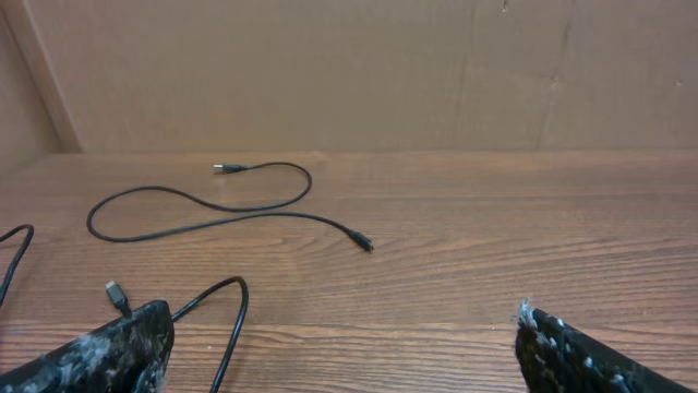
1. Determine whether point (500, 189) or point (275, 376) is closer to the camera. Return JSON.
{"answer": "point (275, 376)"}
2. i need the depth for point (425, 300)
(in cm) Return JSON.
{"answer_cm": 32.1}
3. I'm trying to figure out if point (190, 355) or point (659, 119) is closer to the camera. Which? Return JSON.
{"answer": "point (190, 355)"}
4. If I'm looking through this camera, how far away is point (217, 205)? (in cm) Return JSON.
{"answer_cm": 47.3}
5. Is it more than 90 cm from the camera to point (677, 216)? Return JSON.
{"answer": false}
